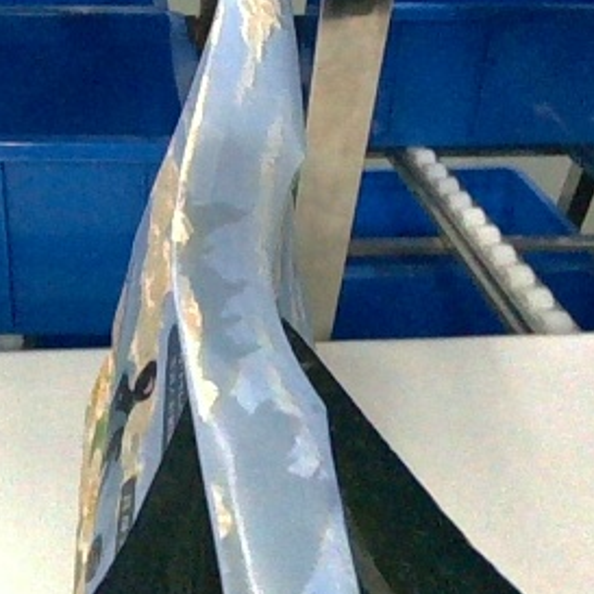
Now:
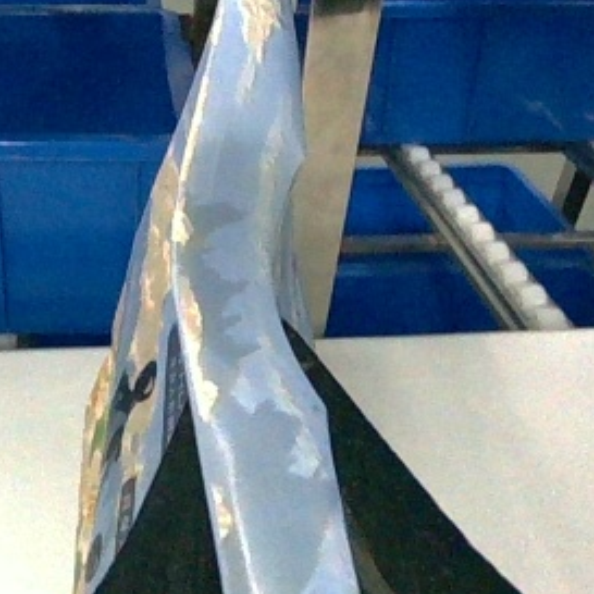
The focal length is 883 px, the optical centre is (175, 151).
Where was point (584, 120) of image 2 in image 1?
[591, 123]
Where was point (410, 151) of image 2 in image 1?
[416, 153]
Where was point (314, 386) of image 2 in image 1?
on the gripper
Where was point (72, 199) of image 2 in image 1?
[79, 200]
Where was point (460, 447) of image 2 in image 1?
[466, 450]
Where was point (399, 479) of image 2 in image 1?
on the gripper
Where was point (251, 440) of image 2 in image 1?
on the gripper
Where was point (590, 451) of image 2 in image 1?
out of view
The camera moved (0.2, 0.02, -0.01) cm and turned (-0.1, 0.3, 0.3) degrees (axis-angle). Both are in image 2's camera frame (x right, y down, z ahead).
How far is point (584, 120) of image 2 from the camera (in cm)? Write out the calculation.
In image 1: (591, 123)
Lens distortion: small
With the camera's turn undone = (591, 123) rotated by (0.1, -0.3, -0.3) degrees = (585, 119)
Shift in x = 585 − 584 = 1 px, too small to triangulate
Estimated depth ≈ 101.9 cm
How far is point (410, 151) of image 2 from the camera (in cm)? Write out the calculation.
In image 1: (416, 153)
Lens distortion: small
With the camera's turn undone = (416, 153) rotated by (0.1, -0.3, -0.3) degrees = (411, 150)
Shift in x = 411 − 410 = 1 px, too small to triangulate
Estimated depth ≈ 100.7 cm
